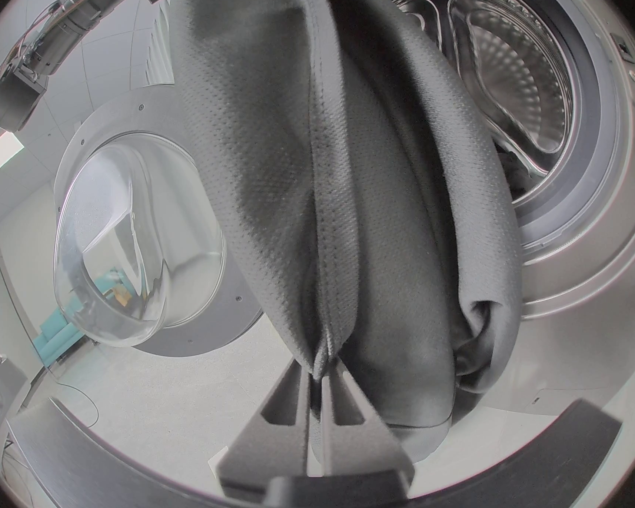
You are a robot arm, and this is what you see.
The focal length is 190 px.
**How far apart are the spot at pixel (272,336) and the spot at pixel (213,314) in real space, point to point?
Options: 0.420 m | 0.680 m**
0.420 m

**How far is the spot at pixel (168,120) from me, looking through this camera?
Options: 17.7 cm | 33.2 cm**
17.7 cm

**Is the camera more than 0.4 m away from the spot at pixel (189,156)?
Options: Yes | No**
No

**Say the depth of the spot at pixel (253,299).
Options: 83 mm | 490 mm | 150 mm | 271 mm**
271 mm

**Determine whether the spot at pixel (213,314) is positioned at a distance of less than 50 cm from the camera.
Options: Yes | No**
Yes

